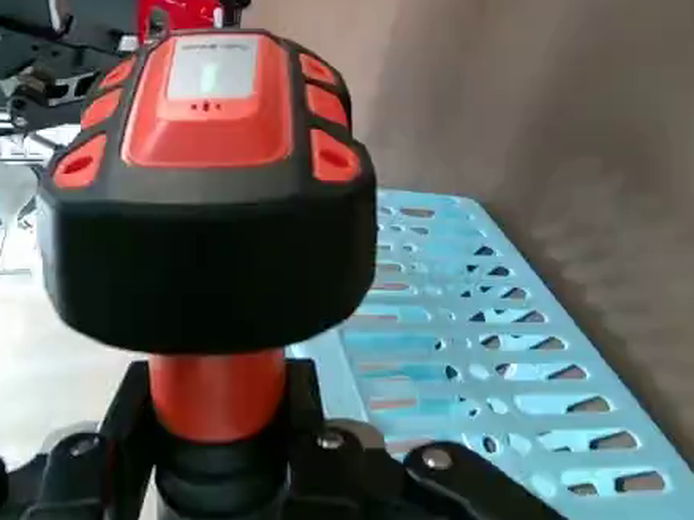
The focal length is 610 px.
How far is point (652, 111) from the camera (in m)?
0.294
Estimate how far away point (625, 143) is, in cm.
31.0
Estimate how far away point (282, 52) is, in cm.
15.4
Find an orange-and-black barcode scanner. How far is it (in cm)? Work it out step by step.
Position in the image: (209, 185)
Endpoints: (61, 316), (375, 213)
Span in pixels = √((375 − 61)² + (316 − 213)²) = 330 px
Actual span ≈ 6.2 cm
Distance = focal length × actual span / span in pixels = 610 × 6.2 / 330 = 11.5 cm
